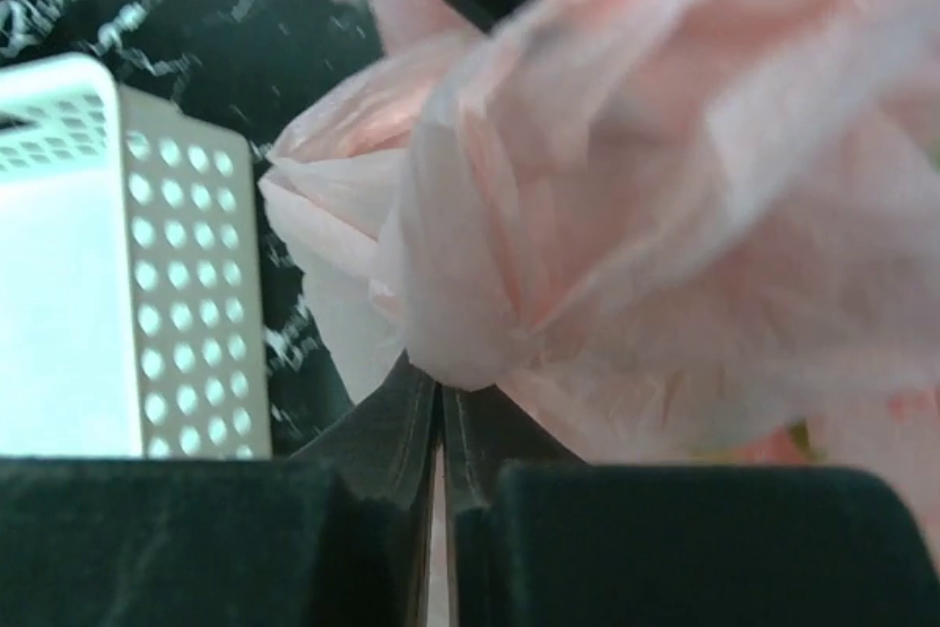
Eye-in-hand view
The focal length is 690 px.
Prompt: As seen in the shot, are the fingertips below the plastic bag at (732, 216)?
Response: yes

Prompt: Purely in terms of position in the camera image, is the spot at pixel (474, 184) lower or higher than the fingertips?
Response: higher

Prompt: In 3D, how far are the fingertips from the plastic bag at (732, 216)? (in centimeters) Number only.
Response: 6.9

